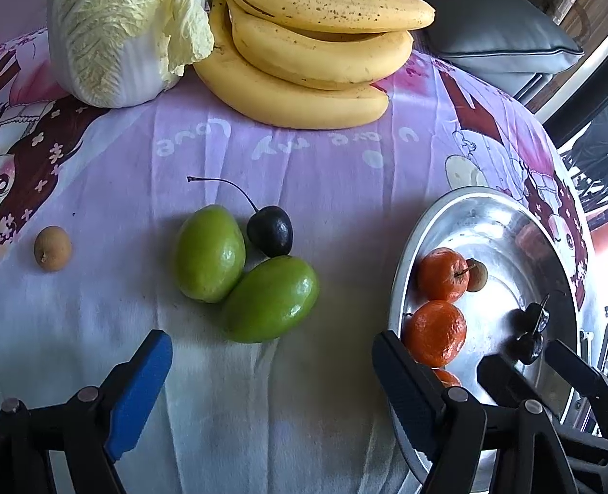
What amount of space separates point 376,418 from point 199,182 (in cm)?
18.3

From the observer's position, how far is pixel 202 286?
5.30 inches

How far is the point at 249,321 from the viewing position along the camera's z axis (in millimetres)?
135

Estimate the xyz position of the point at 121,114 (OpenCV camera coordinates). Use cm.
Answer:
(-13.8, -10.6, 18.1)

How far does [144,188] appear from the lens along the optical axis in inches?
6.49

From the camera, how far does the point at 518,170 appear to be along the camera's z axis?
0.921 ft

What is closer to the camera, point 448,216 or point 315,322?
point 315,322

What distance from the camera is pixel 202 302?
153 millimetres

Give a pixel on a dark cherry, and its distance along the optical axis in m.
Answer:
[270,230], 0.157 m

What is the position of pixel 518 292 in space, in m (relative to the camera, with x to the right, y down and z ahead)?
(0.200, 0.039, 0.218)

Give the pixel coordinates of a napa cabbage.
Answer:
(122, 10)

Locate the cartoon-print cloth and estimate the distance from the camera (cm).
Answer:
(320,155), 20.8 cm

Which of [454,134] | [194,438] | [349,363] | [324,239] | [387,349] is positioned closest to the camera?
[387,349]

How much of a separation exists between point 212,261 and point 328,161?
11.6 cm

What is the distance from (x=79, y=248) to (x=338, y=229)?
0.165 metres

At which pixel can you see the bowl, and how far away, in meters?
(479,218), 0.212 meters

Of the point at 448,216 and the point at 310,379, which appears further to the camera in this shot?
the point at 448,216

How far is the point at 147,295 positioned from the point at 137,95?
14.4 centimetres

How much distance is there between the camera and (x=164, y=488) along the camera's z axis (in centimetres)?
10.8

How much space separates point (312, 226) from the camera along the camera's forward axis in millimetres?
185

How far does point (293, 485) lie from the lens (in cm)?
12.6

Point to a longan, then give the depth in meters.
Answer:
(52, 248), 0.123 meters
